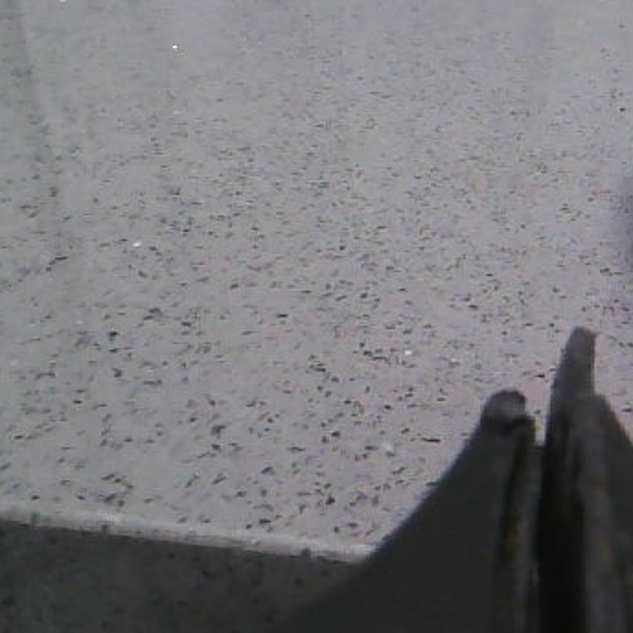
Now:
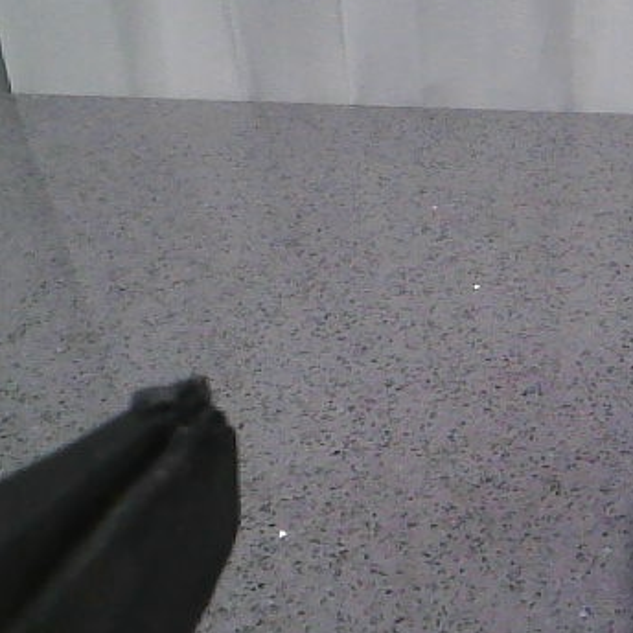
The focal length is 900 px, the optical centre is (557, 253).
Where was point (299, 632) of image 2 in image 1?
[277, 223]
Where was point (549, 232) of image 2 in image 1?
[539, 25]
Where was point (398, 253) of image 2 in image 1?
[386, 21]
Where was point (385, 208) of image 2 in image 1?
out of view
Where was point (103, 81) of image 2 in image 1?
out of view
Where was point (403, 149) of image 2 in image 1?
out of view
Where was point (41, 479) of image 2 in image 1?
on the gripper
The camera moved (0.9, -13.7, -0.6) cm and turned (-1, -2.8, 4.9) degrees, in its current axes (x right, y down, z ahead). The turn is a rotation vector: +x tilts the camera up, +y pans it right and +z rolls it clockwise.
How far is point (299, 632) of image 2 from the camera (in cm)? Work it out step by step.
Match in image 1: (277, 223)
Lens distortion: small
Without the rotation = (277, 223) rotated by (1, 2.8, -4.9) degrees = (322, 230)
Shift in y = 230 − 632 = -402 px
Pixels from centre = 230 − 253 = -23 px
Depth = (focal length × move down − pixels from centre × move ahead) ÷ shift = (900 × (-13.7) − (-23) × (-0.6)) ÷ (-402) = (-12330 − 13.8) ÷ (-402) = -12343.8 ÷ (-402) = 30.7 cm
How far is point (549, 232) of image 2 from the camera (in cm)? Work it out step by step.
Match in image 1: (539, 25)
Lens distortion: small
Without the rotation = (539, 25) rotated by (1, 2.8, -4.9) degrees = (563, 9)
Shift in y = 9 − 232 = -223 px
Pixels from centre = 9 − 253 = -244 px
Depth = (focal length × move down − pixels from centre × move ahead) ÷ shift = (900 × (-13.7) − (-244) × (-0.6)) ÷ (-223) = (-12330 − 146.4) ÷ (-223) = -12476.4 ÷ (-223) = 55.9 cm
